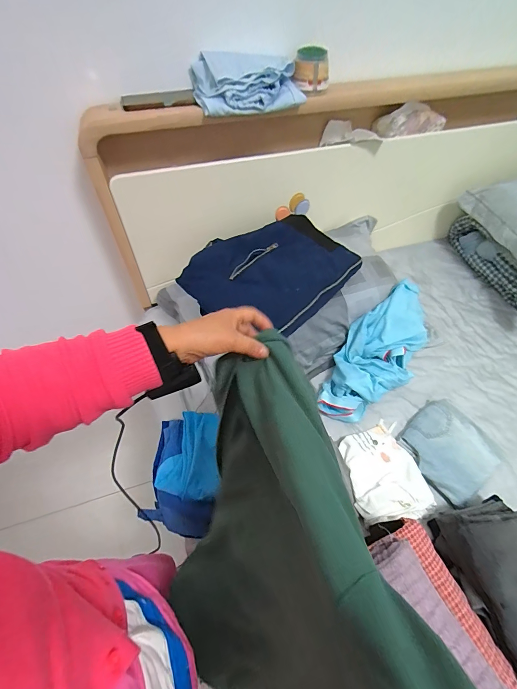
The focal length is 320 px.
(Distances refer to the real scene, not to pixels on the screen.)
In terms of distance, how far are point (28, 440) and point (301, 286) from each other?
57.2 centimetres

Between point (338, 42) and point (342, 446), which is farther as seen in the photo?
point (338, 42)

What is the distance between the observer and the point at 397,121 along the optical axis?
2.954 ft

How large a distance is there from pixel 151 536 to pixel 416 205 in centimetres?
145.4

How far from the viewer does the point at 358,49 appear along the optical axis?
40.85 inches

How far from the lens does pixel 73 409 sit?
0.325 m

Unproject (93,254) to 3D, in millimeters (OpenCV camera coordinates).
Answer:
(-500, -274, 971)

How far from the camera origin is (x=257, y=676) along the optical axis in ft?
1.374

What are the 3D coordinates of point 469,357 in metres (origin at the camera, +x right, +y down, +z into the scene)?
(0.617, 0.037, 0.938)

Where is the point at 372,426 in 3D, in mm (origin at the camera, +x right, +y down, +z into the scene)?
(284, 204, 795)

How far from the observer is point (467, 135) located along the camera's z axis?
0.964 m

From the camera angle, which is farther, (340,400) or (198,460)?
(340,400)

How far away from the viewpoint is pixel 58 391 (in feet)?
1.027

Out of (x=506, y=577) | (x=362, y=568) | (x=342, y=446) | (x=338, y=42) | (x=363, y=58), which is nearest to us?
(x=362, y=568)

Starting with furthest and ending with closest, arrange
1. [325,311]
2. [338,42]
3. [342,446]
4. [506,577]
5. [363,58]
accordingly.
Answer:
1. [363,58]
2. [338,42]
3. [325,311]
4. [342,446]
5. [506,577]

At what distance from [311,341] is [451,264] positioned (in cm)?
73.3

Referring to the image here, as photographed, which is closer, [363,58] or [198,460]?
[198,460]

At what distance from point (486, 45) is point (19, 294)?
1814mm

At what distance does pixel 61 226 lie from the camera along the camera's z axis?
90.4 centimetres

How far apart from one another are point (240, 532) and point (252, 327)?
267 mm

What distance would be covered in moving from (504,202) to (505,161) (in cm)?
18.4

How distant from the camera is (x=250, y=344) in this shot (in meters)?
0.401

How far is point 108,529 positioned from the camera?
43.67 inches
